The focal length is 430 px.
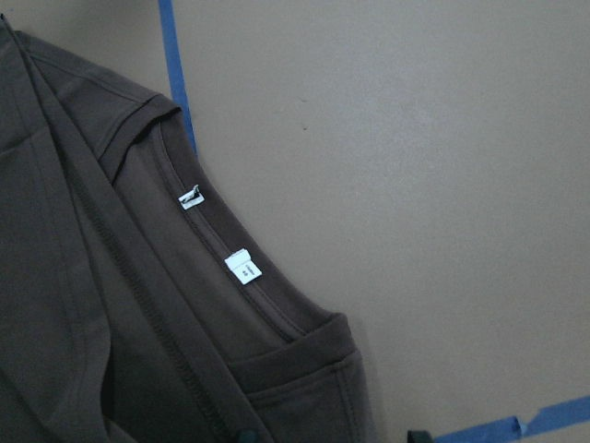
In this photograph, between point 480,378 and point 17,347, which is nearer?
point 480,378

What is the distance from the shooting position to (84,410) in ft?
0.688

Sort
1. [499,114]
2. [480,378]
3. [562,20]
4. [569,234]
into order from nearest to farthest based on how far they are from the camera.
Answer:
[480,378], [569,234], [499,114], [562,20]

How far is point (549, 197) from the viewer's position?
0.237m

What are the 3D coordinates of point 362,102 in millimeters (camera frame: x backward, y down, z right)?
(-272, -75, 43)

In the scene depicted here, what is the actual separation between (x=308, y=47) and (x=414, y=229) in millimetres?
147

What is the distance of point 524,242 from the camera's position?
22.9 centimetres

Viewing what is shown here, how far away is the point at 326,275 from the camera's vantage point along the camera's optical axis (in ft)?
0.765

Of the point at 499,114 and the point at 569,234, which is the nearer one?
the point at 569,234

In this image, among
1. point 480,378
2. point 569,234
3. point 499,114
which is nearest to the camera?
point 480,378

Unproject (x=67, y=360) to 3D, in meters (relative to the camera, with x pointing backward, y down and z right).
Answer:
(-0.225, 0.074, -0.121)

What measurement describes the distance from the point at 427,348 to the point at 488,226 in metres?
0.075

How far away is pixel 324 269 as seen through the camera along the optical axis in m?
0.235

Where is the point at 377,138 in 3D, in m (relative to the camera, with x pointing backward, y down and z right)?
(-0.262, -0.050, 0.050)

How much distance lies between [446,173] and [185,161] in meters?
0.158

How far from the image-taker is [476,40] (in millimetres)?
282

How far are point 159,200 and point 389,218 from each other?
0.137 m

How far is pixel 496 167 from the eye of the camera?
247 millimetres

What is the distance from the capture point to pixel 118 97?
290mm

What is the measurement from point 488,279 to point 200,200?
166 mm

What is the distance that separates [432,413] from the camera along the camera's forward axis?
0.665 feet

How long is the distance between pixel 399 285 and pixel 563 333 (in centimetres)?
8.2

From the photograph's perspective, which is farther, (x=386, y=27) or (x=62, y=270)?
(x=386, y=27)
